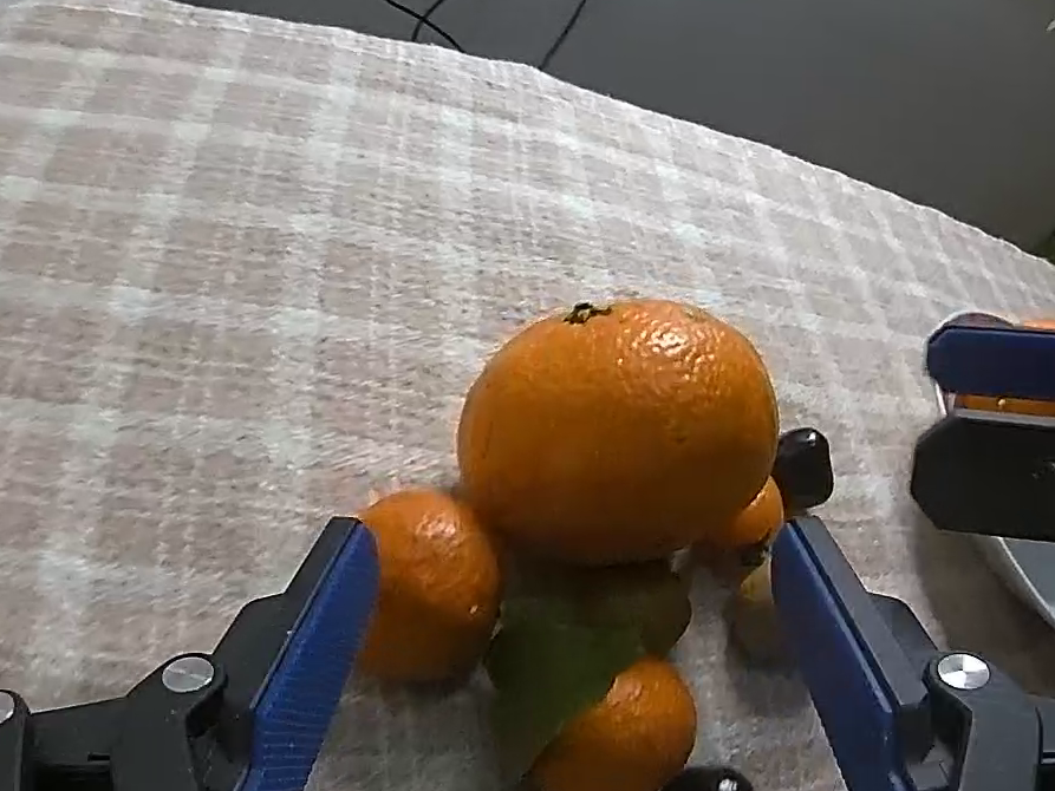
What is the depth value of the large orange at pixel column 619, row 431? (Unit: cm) That's 13.7 centimetres.
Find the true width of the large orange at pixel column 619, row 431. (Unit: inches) Close to 2.7 inches.
